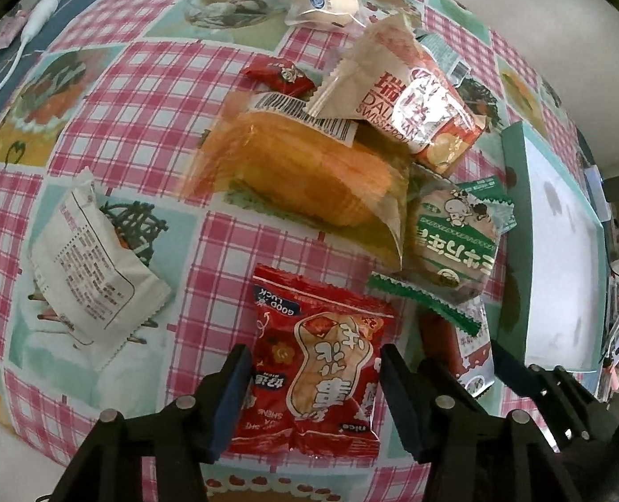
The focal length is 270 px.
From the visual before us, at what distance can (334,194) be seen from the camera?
0.381 ft

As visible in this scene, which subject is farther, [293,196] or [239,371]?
[293,196]

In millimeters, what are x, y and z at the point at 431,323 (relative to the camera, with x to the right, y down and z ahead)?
(71, 41, 144)

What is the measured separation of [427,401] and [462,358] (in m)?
0.08

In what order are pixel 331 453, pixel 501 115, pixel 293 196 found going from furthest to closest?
pixel 501 115 → pixel 293 196 → pixel 331 453

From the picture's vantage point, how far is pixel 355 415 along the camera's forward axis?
98 millimetres

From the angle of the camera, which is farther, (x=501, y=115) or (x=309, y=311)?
(x=501, y=115)

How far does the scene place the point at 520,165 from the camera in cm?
18.2

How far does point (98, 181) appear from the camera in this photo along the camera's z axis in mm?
118

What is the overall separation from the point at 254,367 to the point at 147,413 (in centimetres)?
7.0

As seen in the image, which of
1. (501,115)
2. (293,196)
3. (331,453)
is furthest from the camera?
(501,115)

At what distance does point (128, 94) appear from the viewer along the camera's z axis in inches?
5.07

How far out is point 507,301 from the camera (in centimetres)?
17.3

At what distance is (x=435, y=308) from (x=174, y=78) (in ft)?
0.69

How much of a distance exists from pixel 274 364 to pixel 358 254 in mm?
77

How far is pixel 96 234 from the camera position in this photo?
100mm

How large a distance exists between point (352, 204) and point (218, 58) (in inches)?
5.70

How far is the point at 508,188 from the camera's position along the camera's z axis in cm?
19.8

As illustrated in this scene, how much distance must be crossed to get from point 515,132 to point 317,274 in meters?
0.24

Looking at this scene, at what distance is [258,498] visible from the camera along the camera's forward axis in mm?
101

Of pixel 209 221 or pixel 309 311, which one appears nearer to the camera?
pixel 309 311

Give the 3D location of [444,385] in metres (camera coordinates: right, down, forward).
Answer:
(0.071, 0.069, 0.117)

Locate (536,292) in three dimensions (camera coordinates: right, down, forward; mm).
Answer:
(220, 33, 194)
